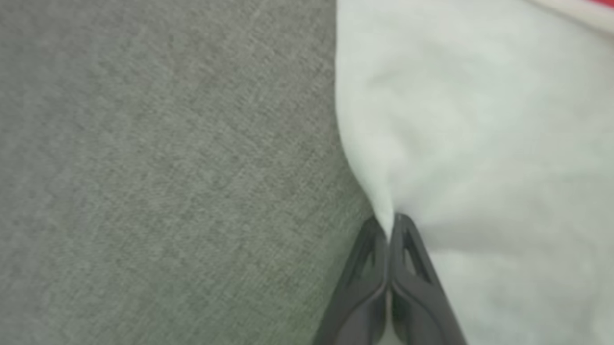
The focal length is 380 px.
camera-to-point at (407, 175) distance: 9 cm
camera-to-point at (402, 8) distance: 9 cm
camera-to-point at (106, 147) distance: 11 cm
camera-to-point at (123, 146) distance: 11 cm
